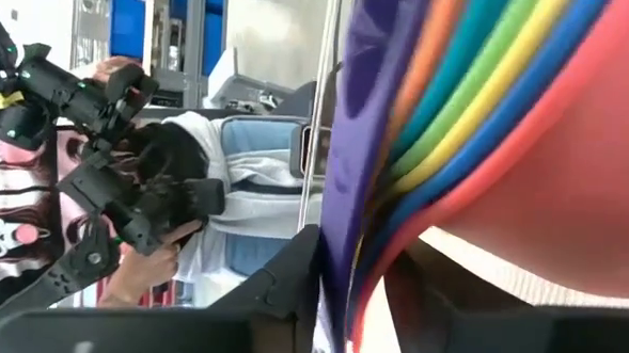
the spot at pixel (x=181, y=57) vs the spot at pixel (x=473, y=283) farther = The spot at pixel (x=181, y=57).
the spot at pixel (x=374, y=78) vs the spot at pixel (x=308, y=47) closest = The spot at pixel (x=374, y=78).
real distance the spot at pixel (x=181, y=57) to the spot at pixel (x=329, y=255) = 242.8 centimeters.
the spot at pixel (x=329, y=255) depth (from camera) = 9.1 centimeters.
